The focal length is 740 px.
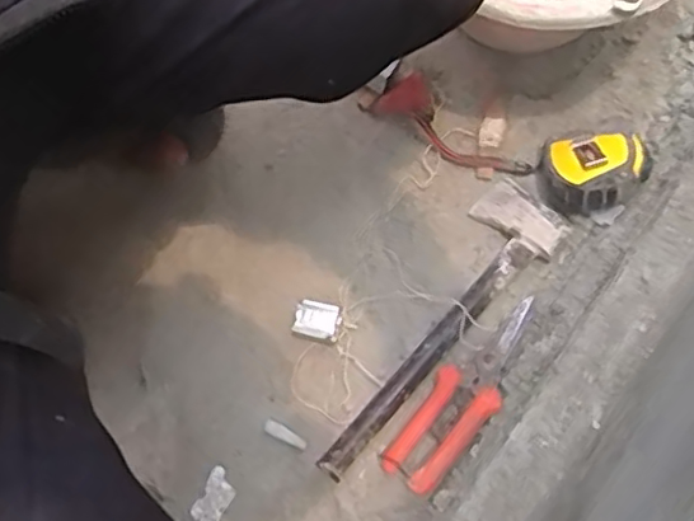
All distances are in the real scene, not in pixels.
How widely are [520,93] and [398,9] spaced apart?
12.14 inches

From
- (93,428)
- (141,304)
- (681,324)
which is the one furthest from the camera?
(141,304)

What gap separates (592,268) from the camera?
0.594 m

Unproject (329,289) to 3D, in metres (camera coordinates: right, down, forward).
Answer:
(-0.014, 0.024, 0.608)

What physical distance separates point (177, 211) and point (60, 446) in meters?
0.274

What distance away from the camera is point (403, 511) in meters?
0.556

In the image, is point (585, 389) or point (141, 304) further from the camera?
point (141, 304)

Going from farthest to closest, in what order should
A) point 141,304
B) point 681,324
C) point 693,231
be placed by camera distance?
1. point 141,304
2. point 693,231
3. point 681,324

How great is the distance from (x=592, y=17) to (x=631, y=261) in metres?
0.181

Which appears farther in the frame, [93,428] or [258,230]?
[258,230]

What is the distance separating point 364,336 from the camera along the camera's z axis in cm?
59.3

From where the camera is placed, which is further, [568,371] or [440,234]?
[440,234]

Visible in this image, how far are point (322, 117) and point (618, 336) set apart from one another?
30.4 cm

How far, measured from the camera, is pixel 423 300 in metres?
0.598

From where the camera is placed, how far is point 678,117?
61.8cm

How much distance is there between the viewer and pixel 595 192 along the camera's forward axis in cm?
57.6

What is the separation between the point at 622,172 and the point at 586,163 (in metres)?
0.027

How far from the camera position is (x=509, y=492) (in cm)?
51.9

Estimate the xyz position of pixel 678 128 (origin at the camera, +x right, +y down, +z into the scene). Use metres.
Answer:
(0.276, -0.110, 0.613)

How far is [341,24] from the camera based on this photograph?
38.6cm

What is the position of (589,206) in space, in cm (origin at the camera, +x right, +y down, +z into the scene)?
(19.2, -4.3, 58.5)

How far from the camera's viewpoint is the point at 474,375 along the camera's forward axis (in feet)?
1.868

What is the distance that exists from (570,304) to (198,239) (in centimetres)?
30.5
